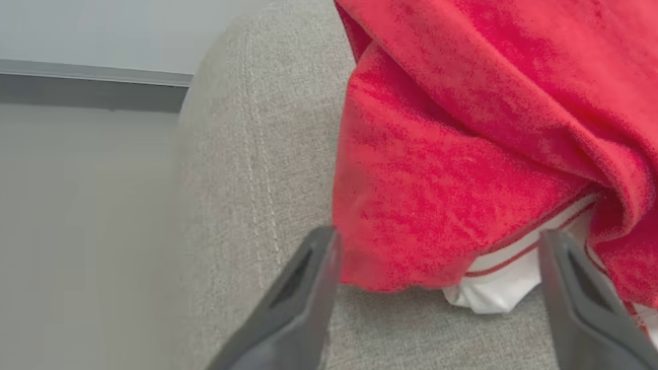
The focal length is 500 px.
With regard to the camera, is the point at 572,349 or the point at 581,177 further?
the point at 581,177

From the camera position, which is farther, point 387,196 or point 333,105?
point 333,105

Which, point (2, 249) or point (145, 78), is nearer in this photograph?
point (2, 249)

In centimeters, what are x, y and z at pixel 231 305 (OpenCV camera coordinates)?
(-3.9, 5.0, 21.4)

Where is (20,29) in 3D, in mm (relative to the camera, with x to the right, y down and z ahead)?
(-333, -170, 609)

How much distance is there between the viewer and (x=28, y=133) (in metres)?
0.67

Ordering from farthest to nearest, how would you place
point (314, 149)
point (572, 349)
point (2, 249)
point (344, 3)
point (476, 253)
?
point (2, 249) → point (314, 149) → point (344, 3) → point (476, 253) → point (572, 349)

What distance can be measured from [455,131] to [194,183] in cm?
17.2

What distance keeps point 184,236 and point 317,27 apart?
14.9cm

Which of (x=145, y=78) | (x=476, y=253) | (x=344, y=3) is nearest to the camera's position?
(x=476, y=253)

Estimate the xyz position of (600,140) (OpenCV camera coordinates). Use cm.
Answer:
(7.9, -1.3, 13.4)

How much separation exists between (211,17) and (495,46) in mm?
533

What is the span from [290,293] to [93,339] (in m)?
0.48

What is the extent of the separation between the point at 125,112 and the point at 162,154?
9.6 cm

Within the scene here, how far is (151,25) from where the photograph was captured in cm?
62.4

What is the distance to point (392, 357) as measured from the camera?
173mm

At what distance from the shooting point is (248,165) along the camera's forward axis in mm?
254

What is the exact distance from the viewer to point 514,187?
0.14m

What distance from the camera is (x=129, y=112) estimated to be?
726 mm

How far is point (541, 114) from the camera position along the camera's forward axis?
135 millimetres

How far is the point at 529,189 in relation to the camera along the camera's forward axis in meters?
0.14

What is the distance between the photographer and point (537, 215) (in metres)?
0.14
